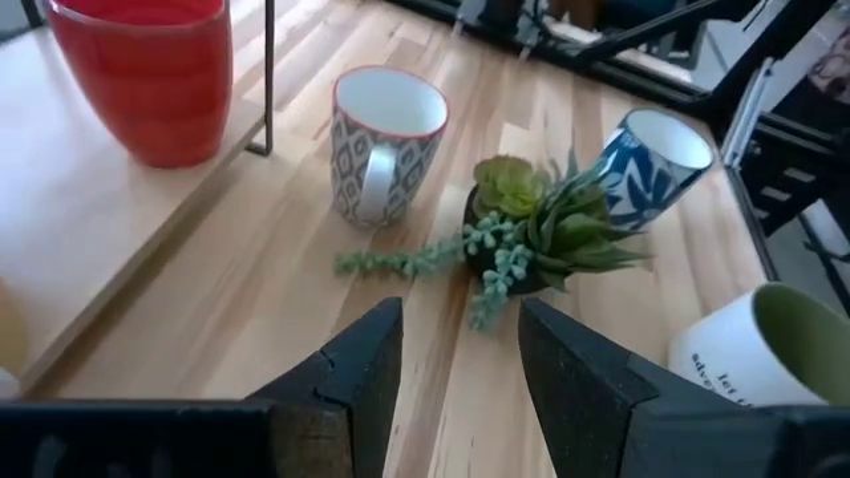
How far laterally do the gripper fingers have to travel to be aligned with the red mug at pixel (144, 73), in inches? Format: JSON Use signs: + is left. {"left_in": 6.3}
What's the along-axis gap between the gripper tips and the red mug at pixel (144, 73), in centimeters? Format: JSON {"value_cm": 14.4}
